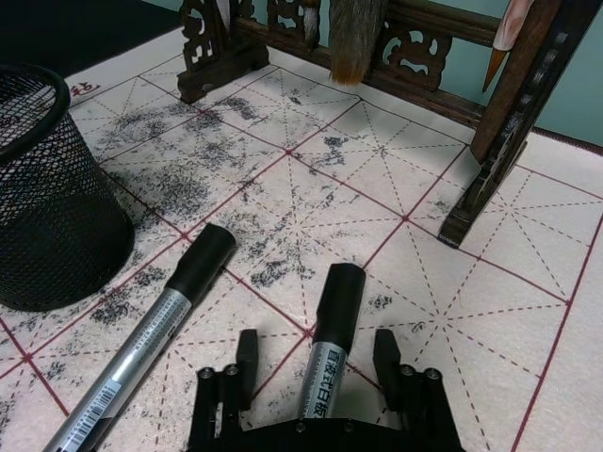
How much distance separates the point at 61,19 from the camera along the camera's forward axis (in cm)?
45.1

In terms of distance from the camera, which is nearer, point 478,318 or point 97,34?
point 478,318

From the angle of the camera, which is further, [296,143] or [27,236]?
[296,143]

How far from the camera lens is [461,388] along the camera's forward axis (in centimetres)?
17.0

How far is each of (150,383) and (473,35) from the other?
0.236m

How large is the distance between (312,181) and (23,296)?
0.179m

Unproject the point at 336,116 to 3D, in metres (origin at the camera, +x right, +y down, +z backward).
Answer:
(0.031, -0.092, -0.310)

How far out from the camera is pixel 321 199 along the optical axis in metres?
0.248

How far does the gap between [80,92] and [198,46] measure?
123 millimetres

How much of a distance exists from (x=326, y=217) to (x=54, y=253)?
149mm

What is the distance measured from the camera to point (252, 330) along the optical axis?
0.561 feet

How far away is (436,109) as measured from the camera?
0.226 meters

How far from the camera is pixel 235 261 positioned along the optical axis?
0.218 m

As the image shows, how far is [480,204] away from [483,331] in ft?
0.236

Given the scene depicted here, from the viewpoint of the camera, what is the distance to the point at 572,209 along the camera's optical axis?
0.239 m

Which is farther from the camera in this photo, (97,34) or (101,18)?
(101,18)

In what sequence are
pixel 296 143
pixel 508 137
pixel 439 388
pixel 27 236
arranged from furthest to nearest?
pixel 296 143 → pixel 508 137 → pixel 27 236 → pixel 439 388

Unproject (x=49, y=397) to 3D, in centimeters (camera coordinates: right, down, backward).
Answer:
(-11.6, 8.0, -17.0)

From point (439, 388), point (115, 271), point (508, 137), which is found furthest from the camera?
point (115, 271)

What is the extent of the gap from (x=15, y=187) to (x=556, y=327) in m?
0.257

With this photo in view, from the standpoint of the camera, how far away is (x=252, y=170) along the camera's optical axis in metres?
0.266

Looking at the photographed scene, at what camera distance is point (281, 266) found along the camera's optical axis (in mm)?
215

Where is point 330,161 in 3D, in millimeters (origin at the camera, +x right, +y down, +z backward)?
(23, -48, -273)
